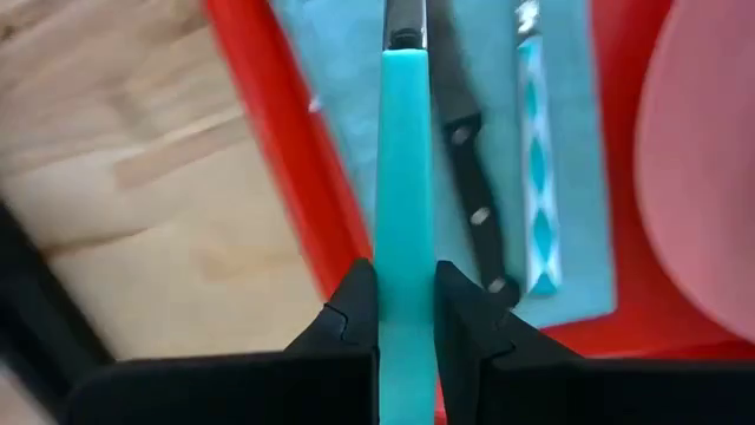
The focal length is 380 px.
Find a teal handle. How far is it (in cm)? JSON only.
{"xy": [405, 252], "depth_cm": 9.3}
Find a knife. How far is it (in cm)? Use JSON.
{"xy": [460, 111], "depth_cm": 18.0}
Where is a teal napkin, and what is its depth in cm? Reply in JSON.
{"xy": [334, 28], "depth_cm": 17.1}
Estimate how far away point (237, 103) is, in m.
0.200
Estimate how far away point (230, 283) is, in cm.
24.8
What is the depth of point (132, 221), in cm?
23.9
